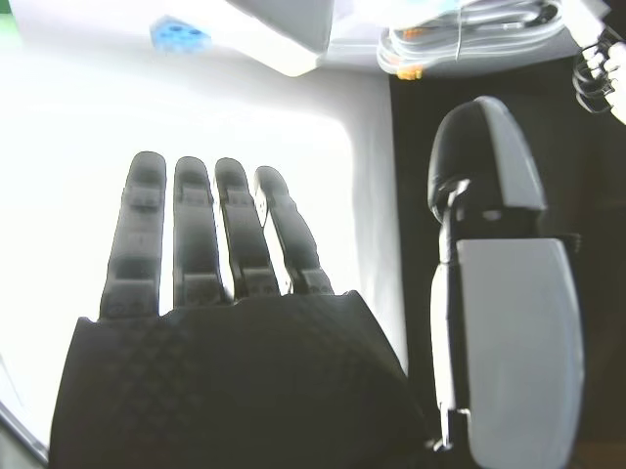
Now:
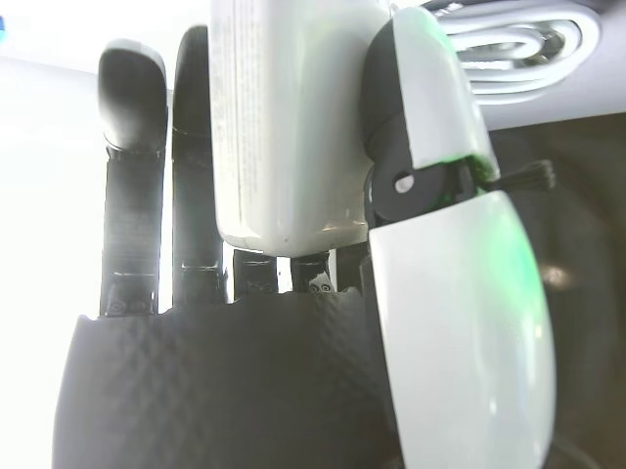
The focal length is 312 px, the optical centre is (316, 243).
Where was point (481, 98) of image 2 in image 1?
[502, 50]
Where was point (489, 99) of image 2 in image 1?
[508, 50]
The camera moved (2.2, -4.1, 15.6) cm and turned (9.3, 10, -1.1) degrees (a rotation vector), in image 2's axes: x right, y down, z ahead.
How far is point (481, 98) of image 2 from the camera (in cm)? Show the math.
Match in image 1: (502, 50)
Lens distortion: too large to triangulate
Depth by eye ≈ 21.1 cm
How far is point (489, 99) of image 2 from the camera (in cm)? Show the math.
Match in image 1: (508, 50)
Lens distortion: too large to triangulate
Depth by eye ≈ 21.2 cm
